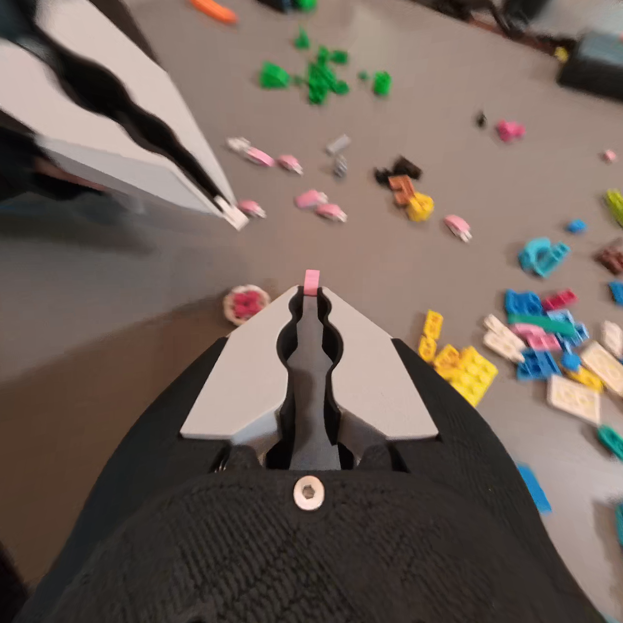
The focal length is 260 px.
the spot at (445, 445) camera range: 6.2 cm
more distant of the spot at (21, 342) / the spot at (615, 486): the spot at (21, 342)
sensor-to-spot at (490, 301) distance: 17.4 cm
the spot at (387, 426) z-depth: 6.6 cm
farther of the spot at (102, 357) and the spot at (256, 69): the spot at (256, 69)
